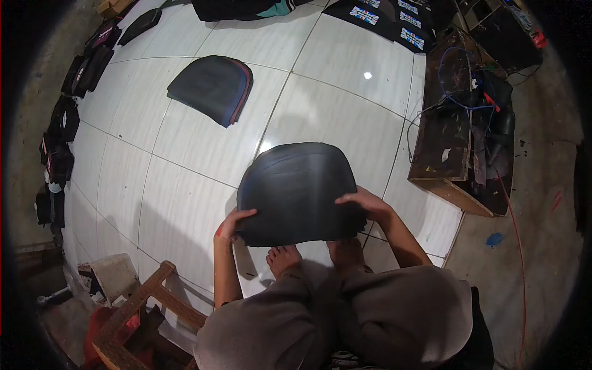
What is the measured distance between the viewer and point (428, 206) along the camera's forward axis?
0.54 meters

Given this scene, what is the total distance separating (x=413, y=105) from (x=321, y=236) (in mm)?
538

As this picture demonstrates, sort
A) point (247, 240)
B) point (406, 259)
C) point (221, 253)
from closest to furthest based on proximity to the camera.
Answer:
point (406, 259), point (221, 253), point (247, 240)

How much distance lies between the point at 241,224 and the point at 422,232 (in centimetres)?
58.5

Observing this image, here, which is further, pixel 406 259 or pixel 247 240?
pixel 247 240

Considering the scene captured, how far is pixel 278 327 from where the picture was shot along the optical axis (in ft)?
0.52

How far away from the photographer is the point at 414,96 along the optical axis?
532mm

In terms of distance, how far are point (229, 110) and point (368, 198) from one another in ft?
1.52

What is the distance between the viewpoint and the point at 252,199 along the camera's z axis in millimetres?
478

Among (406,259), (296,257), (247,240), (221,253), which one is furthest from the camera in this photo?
(296,257)

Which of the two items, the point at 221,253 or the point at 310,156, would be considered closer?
the point at 221,253

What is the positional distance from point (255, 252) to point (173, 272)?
371 mm

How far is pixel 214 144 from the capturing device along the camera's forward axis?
1.747ft

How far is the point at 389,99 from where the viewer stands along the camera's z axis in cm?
52.8

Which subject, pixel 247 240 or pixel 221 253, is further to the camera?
pixel 247 240

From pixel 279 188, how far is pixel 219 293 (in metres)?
0.31

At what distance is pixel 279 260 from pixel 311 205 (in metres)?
0.20

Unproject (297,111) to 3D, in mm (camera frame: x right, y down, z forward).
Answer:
(-4, -224, 528)

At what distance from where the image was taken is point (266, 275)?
0.55 metres

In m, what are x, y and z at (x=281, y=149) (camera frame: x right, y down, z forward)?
(-0.049, -0.107, 0.510)

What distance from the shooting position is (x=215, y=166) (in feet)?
1.76

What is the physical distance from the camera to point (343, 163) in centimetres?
47.2

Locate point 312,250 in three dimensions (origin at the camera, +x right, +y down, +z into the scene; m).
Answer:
(0.040, 0.190, 0.564)
